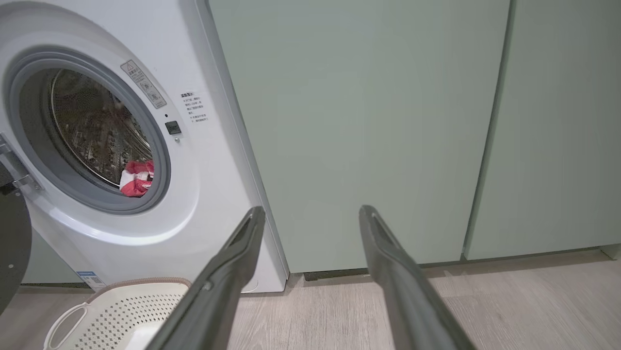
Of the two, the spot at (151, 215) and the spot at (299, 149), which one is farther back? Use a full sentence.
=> Out of the spot at (151, 215) and the spot at (299, 149), the one further from the camera is the spot at (151, 215).
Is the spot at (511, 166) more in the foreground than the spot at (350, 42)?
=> Nope
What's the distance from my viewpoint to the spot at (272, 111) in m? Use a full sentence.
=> The z-distance from the camera to the spot at (272, 111) is 0.404 m.
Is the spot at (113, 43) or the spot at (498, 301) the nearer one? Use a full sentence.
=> Between the spot at (113, 43) and the spot at (498, 301), the one more in the foreground is the spot at (113, 43).
